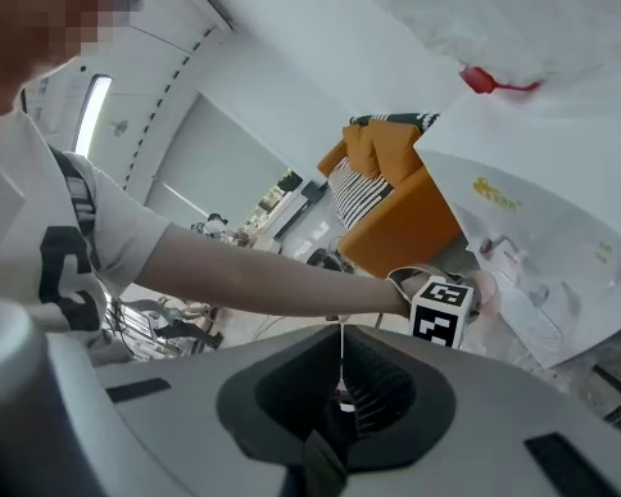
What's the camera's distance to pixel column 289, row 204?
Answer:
approximately 10.2 ft
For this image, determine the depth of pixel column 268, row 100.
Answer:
approximately 7.1 ft
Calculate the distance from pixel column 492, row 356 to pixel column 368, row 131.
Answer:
approximately 4.5 ft
